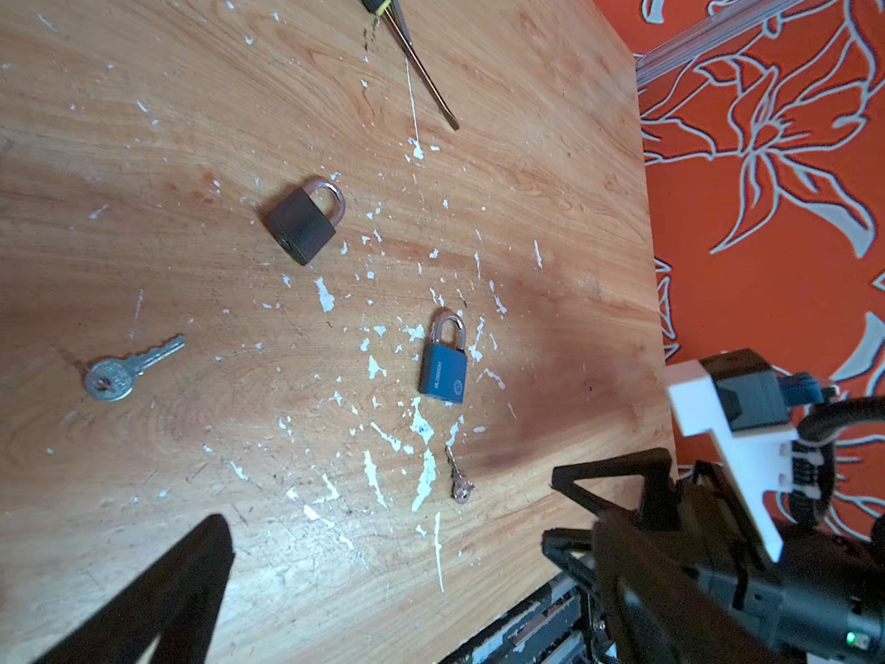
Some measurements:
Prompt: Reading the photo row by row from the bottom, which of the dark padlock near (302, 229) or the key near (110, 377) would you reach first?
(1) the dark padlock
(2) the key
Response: (2)

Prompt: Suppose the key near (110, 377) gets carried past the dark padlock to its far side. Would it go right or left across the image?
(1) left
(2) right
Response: (2)

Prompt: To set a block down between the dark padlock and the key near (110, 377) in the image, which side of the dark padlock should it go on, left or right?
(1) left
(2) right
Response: (1)

